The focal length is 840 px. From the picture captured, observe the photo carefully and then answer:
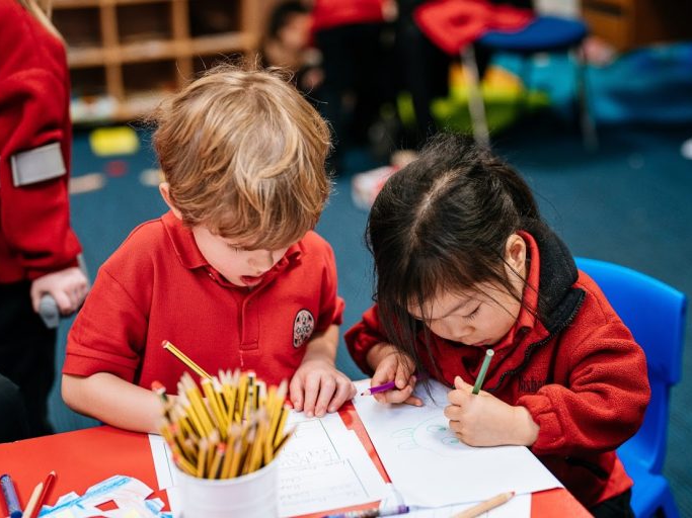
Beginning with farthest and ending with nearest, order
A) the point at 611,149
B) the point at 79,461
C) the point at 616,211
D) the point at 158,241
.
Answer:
the point at 611,149
the point at 616,211
the point at 158,241
the point at 79,461

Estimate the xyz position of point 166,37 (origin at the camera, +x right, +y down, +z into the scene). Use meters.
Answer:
(-0.99, -1.22, 4.62)

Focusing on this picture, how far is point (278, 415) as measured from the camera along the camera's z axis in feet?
2.41

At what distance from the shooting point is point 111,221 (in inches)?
132

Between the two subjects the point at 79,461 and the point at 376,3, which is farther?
the point at 376,3

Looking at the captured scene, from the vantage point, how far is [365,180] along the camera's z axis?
3531 mm

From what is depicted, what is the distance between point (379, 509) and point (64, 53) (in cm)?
97

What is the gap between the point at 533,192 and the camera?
1.22 m

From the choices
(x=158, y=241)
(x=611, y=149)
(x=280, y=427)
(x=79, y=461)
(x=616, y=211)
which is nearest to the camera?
(x=280, y=427)

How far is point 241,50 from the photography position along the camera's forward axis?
4.65 meters

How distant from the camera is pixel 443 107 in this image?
443 centimetres

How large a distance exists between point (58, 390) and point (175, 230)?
4.26ft

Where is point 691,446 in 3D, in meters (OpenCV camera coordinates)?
(0.83, 0.45, 2.01)

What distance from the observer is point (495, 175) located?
111 centimetres

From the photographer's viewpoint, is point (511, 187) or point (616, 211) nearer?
point (511, 187)

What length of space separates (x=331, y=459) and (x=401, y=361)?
22cm

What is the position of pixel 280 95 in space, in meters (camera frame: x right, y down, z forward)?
(-0.08, -0.20, 1.04)

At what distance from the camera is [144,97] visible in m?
4.62

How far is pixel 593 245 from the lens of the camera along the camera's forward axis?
3.02 metres

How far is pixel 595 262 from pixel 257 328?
596 mm

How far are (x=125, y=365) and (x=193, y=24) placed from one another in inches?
152

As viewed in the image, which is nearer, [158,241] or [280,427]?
[280,427]

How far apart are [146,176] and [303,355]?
9.01 ft
